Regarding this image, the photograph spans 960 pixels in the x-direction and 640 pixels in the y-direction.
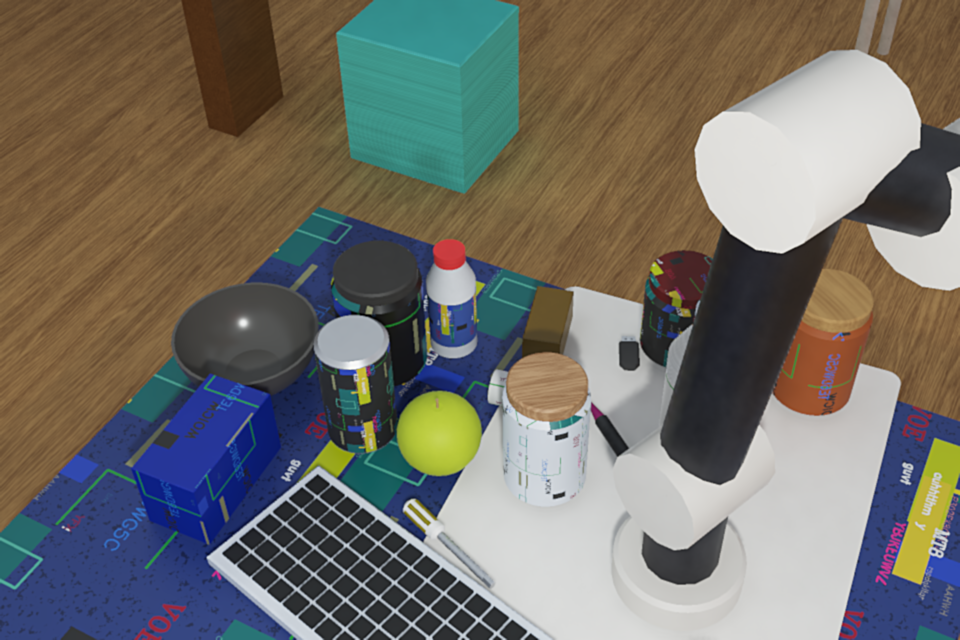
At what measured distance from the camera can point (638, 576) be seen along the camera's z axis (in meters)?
0.965

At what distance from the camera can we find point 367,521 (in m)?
1.031

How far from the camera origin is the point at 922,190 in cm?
66.1

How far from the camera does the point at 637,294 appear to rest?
2361 mm

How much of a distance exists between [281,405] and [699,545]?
439mm

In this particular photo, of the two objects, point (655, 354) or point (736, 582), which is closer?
point (736, 582)

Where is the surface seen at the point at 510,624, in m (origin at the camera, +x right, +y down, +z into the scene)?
(0.024, 0.244, 0.956)

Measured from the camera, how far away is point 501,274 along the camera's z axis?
1283mm

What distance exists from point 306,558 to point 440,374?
0.252 m

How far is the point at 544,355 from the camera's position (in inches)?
39.92

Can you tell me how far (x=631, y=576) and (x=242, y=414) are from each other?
36.2cm

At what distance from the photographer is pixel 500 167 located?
2.666 metres

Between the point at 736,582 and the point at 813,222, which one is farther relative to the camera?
the point at 736,582

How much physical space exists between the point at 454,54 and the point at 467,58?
0.028 metres

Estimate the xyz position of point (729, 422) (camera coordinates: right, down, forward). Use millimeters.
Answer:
(168, 69, 805)

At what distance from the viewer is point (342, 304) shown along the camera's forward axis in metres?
1.099

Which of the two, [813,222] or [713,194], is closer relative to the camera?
[813,222]
